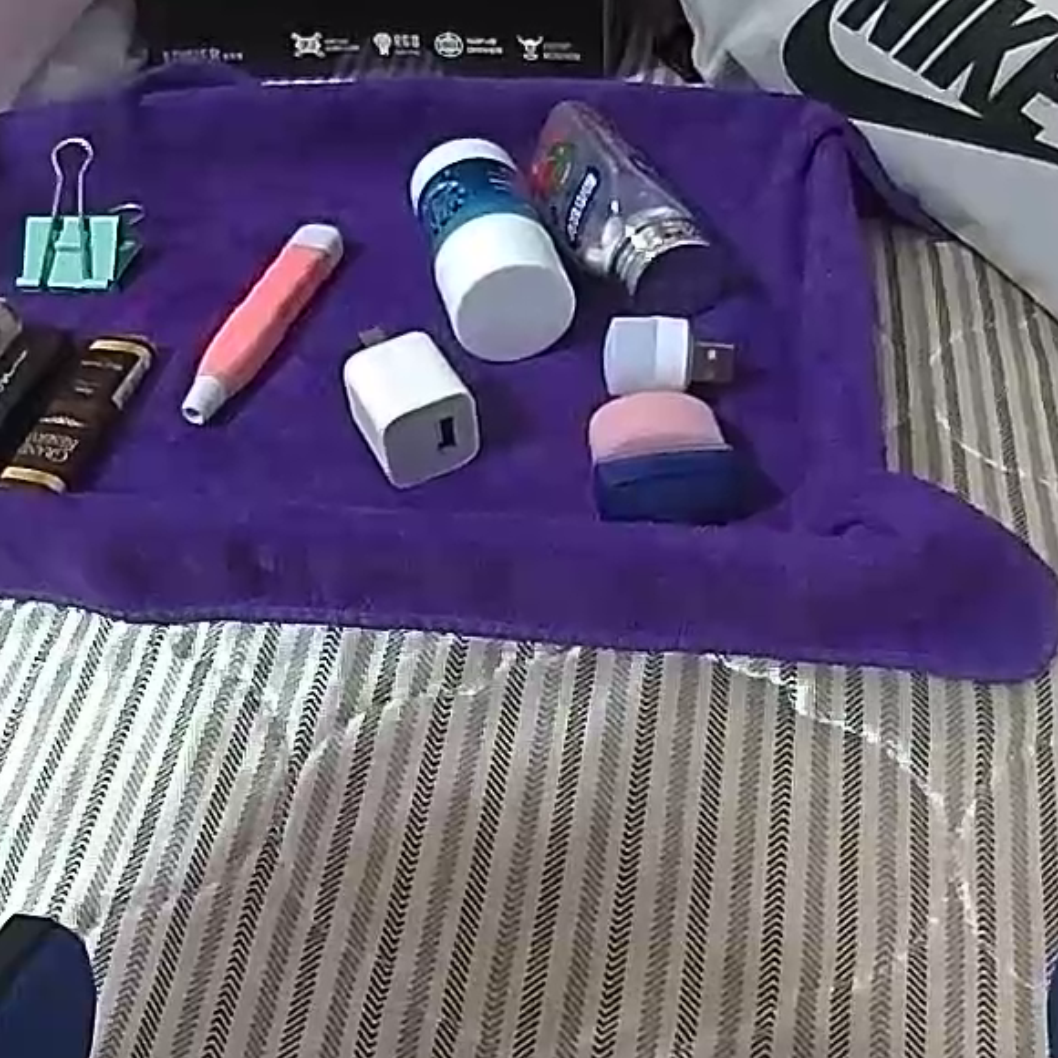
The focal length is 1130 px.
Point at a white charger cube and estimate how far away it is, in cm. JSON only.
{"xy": [407, 409], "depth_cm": 27.5}
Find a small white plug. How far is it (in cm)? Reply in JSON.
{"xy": [664, 351], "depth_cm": 29.4}
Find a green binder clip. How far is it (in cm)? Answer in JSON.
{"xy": [81, 247], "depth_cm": 34.6}
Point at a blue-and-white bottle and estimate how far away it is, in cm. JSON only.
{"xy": [493, 247], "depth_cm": 30.0}
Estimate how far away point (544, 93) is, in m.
0.359
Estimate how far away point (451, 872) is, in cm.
23.6
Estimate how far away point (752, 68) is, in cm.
37.1
